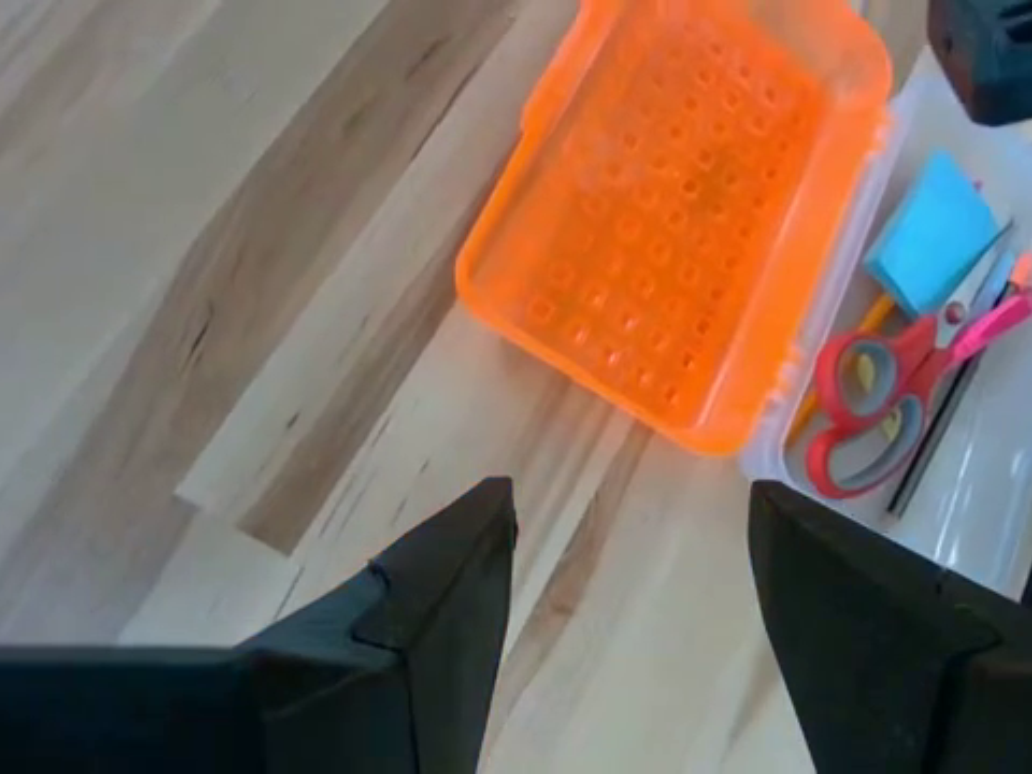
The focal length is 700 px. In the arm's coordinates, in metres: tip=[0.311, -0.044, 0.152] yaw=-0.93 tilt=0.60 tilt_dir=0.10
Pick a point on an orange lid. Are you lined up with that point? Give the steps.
Orange lid: pixel (674, 216)
Where the gripper would land if lowered straight down: (466, 508)
Gap right in the image ≈ 0.088 m
Gap up in the image ≈ 0.126 m
Image right, in the arm's axes = (cos(yaw), sin(yaw)) = (cos(-0.93), sin(-0.93)) = (0.598, -0.802)
Image up, in the arm's axes = (-sin(yaw), cos(yaw)) = (0.802, 0.598)
Move = gap right × image right + gap up × image up = 0.088 × (0.598, -0.802) + 0.126 × (0.802, 0.598) = (0.154, 0.005) m
Target = tip + move = (0.311, -0.044) + (0.154, 0.005) = (0.465, -0.039) m
Length of the move = √(0.154² + 0.005²) = 0.154 m
Lined up (within 0.02 m)? 0.154 ≥ 0.02, so no
